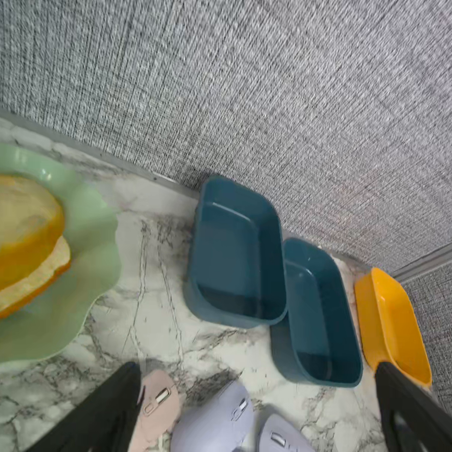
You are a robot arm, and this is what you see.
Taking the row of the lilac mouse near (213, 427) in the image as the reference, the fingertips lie above it.
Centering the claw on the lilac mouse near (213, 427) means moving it 43 mm left and 222 mm down.
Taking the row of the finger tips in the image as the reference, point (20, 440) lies below it.
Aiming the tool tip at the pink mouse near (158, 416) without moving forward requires 96 mm left and 189 mm down.
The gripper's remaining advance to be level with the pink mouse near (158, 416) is 88 mm.
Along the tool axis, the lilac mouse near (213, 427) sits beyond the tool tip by 96 mm.
